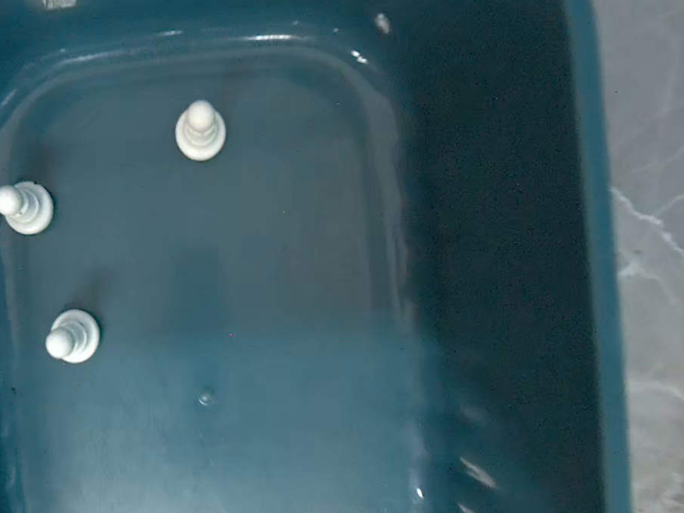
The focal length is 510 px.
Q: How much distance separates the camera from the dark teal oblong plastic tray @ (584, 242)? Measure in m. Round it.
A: 0.12m, roughly.
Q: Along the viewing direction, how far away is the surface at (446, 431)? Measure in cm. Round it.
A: 17cm from the camera.
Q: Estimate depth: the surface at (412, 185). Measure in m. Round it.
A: Around 0.18m.
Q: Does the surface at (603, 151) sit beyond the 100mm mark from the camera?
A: yep
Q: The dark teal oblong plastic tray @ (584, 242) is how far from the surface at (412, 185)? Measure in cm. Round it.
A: 6cm or so.
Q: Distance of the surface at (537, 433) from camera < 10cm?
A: nope
